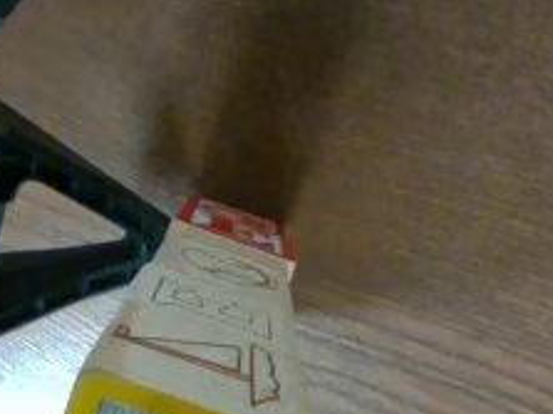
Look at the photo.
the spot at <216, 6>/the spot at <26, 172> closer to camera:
spot at <26, 172>
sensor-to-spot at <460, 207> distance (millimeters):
216
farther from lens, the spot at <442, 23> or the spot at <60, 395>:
spot at <60, 395>
